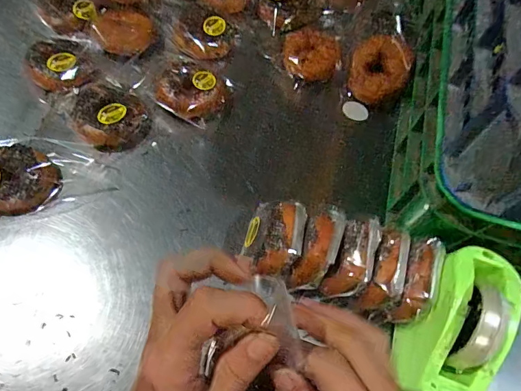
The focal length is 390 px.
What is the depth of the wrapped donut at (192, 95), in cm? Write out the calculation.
Edges: (157, 74), (226, 108)
True size ≈ 11.1 cm
Size in pixels = √((226 - 157)² + (108 - 74)²) = 77 px
Depth = focal length · true size / size in pixels = 390 · 11.1 / 77 = 56.2 cm
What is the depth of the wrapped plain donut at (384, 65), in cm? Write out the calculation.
Edges: (379, 34), (379, 104)
True size ≈ 10.7 cm
Size in pixels = 104 - 34 = 70 px
Depth = focal length · true size / size in pixels = 390 · 10.7 / 70 = 59.6 cm
